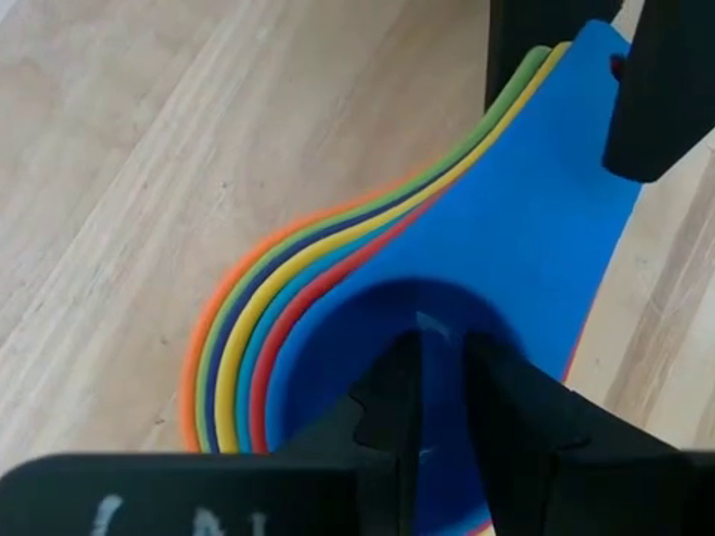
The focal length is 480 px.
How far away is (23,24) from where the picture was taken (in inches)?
5.87

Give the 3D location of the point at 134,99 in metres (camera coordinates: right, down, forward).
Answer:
(-0.068, -0.052, 0.154)

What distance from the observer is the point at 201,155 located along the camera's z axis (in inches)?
6.16

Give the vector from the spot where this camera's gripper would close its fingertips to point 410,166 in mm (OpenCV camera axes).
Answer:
(-1, -56, 60)

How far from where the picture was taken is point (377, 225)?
99 mm

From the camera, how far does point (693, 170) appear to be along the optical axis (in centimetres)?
19.1

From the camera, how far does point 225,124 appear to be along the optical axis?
0.158 m

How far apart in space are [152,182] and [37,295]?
46 millimetres

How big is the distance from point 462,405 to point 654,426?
137 millimetres

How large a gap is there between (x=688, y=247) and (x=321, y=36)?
0.167 metres

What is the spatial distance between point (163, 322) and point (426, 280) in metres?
0.094

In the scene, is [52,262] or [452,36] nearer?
[52,262]

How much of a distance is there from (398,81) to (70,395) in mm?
144

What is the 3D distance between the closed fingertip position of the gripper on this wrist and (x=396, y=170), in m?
0.080

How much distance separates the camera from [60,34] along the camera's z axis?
0.495ft

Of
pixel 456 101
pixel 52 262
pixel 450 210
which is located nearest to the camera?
pixel 450 210

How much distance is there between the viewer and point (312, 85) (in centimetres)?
16.4

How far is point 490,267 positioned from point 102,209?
0.118 metres

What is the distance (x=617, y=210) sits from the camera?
10.5 centimetres

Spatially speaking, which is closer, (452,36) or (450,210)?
(450,210)

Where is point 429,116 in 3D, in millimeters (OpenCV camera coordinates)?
(26, -54, 171)

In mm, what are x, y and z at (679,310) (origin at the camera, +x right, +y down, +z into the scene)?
(133, 17, 186)

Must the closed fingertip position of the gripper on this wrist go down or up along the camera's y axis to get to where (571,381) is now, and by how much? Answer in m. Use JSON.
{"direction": "down", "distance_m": 0.023}

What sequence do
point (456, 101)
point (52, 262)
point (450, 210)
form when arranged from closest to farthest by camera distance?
point (450, 210) < point (52, 262) < point (456, 101)

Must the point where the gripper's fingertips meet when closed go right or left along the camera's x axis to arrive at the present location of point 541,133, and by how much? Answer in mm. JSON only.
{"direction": "right", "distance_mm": 21}

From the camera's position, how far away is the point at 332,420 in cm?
6.5
